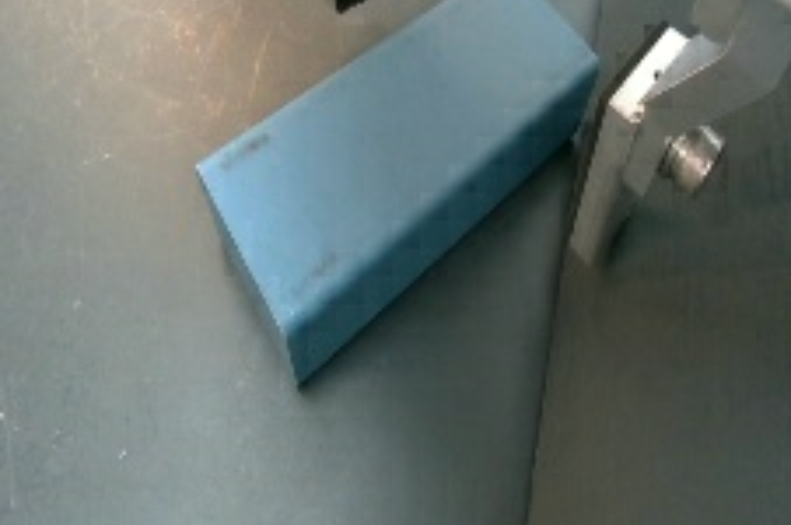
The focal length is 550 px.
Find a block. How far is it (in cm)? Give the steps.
Position in the image: (330, 208)
Edge pixels: (246, 278), (549, 8)
Span in the image = √((549 - 246)² + (278 - 8)²) = 406 px
Actual span ≈ 9.9 cm
Distance = focal length · actual span / span in the image = 550 · 9.9 / 406 = 13.4 cm
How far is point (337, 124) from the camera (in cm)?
13.3
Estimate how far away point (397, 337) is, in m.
0.14
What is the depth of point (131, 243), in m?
0.14
